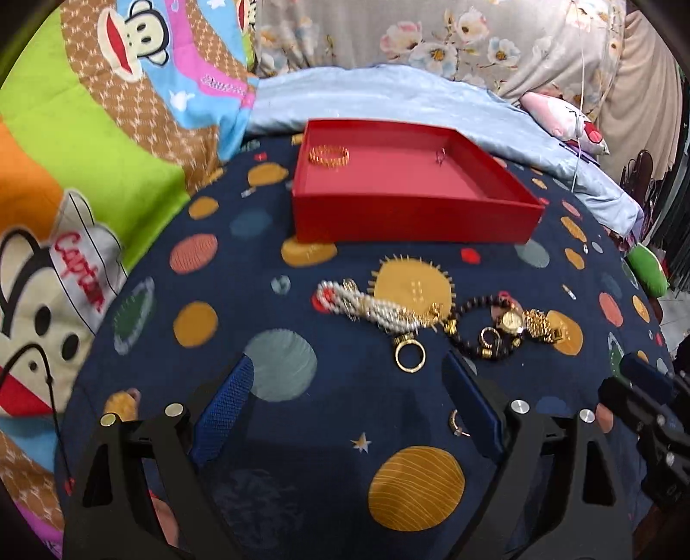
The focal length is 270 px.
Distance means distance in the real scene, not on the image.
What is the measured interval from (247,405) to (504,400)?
13.1 centimetres

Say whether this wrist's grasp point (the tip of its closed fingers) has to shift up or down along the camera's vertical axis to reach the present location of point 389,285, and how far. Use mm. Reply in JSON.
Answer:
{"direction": "up", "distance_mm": 31}

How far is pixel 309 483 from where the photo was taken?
10.7 cm

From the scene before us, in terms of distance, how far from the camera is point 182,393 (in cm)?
13.2

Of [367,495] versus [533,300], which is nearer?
[367,495]

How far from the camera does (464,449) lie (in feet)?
0.394

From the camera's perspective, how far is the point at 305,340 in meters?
0.165

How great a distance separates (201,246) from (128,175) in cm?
12.4

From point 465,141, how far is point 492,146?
14.1cm

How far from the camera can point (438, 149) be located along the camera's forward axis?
384 mm

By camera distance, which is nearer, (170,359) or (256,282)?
(170,359)

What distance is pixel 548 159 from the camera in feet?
1.357

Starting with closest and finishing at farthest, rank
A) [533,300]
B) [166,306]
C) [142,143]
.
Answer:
[166,306], [533,300], [142,143]

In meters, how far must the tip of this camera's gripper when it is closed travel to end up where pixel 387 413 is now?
0.048

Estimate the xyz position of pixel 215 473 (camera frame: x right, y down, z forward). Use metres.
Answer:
(-0.071, 0.105, 0.103)

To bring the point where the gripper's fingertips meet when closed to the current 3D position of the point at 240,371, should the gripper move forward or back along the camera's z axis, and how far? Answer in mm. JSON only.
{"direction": "back", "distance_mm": 31}

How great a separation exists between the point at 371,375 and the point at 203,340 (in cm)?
11.3

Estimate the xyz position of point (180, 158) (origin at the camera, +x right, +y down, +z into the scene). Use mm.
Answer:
(-217, -160, 272)

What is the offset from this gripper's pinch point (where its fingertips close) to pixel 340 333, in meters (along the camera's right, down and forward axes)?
(-0.003, 0.000, 0.040)

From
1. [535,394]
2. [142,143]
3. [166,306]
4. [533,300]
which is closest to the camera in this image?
[535,394]

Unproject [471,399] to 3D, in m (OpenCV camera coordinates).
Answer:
(0.046, 0.043, 0.082)

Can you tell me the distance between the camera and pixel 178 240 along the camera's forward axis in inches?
8.92

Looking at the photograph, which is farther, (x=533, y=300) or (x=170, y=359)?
(x=533, y=300)

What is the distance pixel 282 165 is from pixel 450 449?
36.0 cm

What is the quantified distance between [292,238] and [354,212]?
2.45 inches

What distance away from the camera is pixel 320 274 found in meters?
0.202

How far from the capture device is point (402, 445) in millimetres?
123
